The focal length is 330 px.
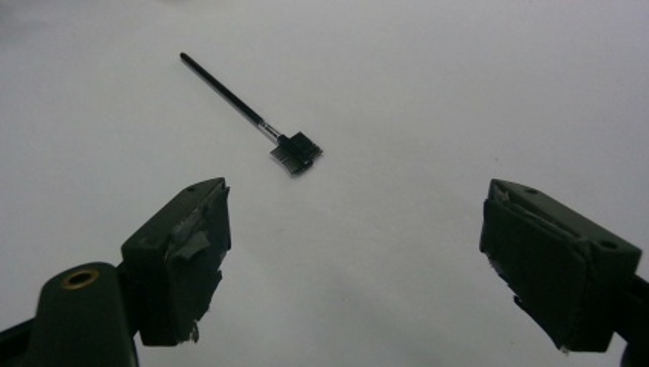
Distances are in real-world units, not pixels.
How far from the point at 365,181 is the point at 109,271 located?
5.89 inches

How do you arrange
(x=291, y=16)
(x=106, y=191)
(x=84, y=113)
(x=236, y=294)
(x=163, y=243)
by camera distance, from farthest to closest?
(x=291, y=16)
(x=84, y=113)
(x=106, y=191)
(x=236, y=294)
(x=163, y=243)

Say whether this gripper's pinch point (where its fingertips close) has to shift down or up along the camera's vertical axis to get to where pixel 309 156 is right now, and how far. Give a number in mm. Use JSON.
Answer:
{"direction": "up", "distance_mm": 23}

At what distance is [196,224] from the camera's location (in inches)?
3.11

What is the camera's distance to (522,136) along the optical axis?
0.676ft

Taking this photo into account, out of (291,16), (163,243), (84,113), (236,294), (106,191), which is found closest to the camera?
(163,243)

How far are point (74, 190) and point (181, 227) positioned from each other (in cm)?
19.1

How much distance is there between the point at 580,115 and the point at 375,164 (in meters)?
0.136

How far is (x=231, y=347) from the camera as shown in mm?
156

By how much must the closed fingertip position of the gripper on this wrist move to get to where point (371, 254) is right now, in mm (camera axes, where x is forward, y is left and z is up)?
(62, -16, -31)

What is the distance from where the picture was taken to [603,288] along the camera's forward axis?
0.208 feet

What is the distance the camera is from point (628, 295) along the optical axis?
0.062 meters

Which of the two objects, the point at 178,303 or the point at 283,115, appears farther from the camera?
the point at 283,115

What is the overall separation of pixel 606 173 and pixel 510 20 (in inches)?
5.84

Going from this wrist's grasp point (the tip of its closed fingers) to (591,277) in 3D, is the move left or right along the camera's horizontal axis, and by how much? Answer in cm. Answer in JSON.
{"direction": "right", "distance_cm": 4.2}

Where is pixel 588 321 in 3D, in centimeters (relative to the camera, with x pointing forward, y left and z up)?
(6.5, -5.2, -2.8)

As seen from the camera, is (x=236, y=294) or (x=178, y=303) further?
(x=236, y=294)

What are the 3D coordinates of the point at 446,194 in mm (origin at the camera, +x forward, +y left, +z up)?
(189, -69, -7)

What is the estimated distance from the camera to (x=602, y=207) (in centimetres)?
17.7

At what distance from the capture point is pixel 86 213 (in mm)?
203

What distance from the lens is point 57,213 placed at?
0.204 metres

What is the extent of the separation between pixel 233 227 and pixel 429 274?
0.109 metres

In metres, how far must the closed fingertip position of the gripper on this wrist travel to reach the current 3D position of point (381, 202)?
0.082

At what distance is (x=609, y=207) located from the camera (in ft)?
0.580

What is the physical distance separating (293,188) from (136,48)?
209 millimetres

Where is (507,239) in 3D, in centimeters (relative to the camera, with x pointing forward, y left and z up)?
(8.5, -4.7, -1.4)
